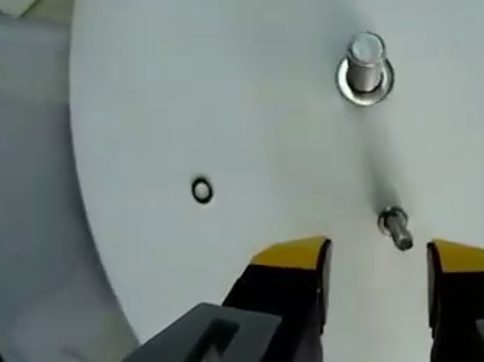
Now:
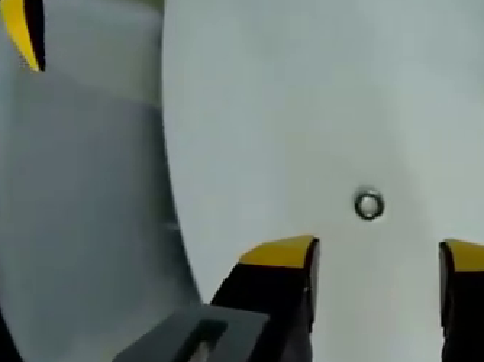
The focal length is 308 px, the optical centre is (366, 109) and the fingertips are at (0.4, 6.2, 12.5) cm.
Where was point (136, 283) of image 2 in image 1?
[64, 266]
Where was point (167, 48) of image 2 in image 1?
[73, 62]
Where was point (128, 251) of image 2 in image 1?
[56, 239]
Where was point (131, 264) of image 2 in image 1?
[59, 250]
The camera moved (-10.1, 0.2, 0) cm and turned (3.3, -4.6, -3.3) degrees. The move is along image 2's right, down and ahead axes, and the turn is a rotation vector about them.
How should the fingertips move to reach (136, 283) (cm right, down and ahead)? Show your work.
Same point in image 1: (64, 266)
Lens distortion: too large to triangulate
Depth by eye ≈ 16.4 cm
Right of the camera ≈ -18.3 cm
Down from the camera ≈ 13.9 cm
From the fingertips = (right, down, depth) - fingertips = (-18.3, 13.9, 16.4) - (0.4, 6.2, 12.5) = (-18.7, 7.7, 3.9) cm
Between the fingers? no
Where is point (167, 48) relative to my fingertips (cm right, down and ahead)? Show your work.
Same point in image 1: (73, 62)
Lens distortion: too large to triangulate
Depth by eye ≈ 22.7 cm
Right of the camera ≈ -17.6 cm
Down from the camera ≈ -5.4 cm
From the fingertips = (right, down, depth) - fingertips = (-17.6, -5.4, 22.7) - (0.4, 6.2, 12.5) = (-18.0, -11.6, 10.2) cm
Between the fingers? no
